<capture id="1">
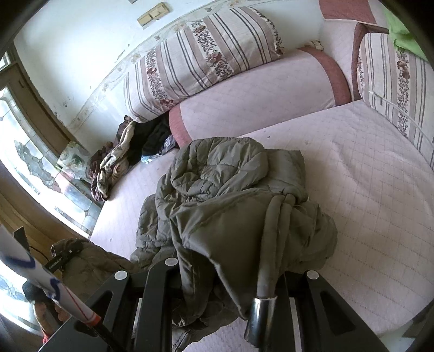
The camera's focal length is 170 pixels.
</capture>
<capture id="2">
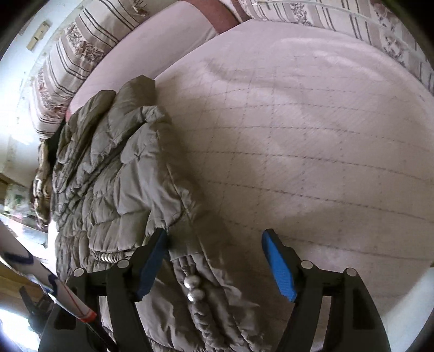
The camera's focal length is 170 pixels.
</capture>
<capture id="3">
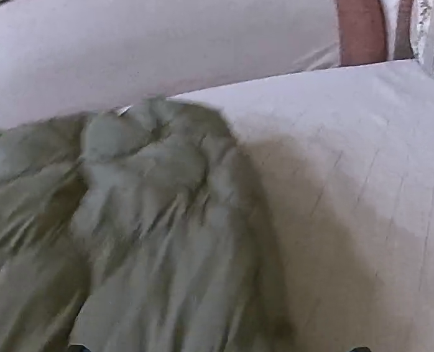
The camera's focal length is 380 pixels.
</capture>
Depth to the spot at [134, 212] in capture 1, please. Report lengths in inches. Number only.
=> 25
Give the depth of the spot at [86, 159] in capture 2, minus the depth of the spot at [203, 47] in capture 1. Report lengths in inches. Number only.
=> -9
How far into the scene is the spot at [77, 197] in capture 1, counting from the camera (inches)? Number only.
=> 37
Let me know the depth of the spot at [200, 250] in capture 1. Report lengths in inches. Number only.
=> 3
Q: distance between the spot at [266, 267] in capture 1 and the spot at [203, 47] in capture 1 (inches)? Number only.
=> 29
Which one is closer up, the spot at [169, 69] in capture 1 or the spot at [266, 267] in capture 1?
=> spot at [266, 267] in capture 1
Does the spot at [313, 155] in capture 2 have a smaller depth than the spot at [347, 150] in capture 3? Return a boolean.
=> true
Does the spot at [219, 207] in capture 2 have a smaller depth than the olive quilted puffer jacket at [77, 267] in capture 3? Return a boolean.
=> true
